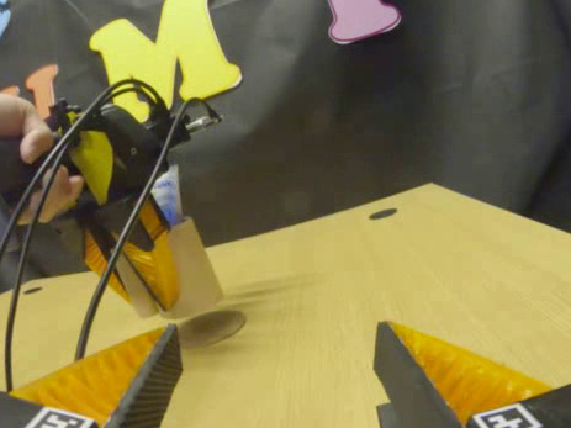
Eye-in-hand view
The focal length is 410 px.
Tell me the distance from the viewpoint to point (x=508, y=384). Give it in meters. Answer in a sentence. Point (x=508, y=384) lies at roughly 0.095 meters from the camera.
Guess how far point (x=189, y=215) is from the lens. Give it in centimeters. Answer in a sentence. Measured from the camera, point (x=189, y=215) is 86.2 centimeters away.
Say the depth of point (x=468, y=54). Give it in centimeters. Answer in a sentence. Point (x=468, y=54) has a depth from the camera of 66.5 centimeters.
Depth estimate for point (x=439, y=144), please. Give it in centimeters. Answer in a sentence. Point (x=439, y=144) is at a depth of 73.1 centimeters.
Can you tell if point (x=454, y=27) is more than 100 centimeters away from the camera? no
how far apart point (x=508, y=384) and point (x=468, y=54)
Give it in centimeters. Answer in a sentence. The direct distance between point (x=508, y=384) and point (x=468, y=54) works out to 76.2 centimeters.
